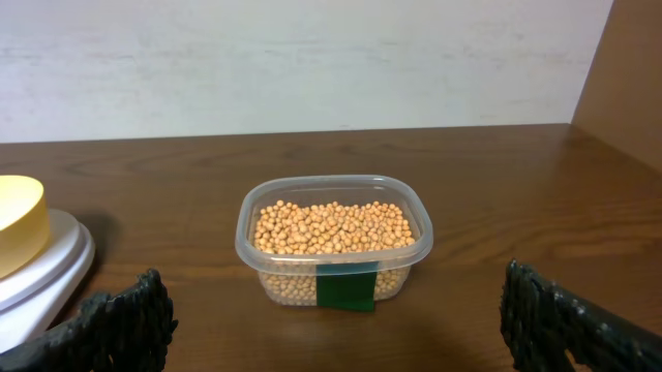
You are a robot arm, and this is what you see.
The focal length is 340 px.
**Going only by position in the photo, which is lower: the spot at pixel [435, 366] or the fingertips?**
the spot at pixel [435, 366]

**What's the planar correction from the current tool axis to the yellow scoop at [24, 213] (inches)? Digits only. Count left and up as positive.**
+9.6, -2.4

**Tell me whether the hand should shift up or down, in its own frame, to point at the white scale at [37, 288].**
down

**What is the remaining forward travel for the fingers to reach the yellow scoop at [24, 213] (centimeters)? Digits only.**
15.8

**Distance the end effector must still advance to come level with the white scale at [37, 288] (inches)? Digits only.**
5.4

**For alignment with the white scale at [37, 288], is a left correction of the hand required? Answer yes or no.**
yes

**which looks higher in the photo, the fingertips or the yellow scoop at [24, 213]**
the yellow scoop at [24, 213]

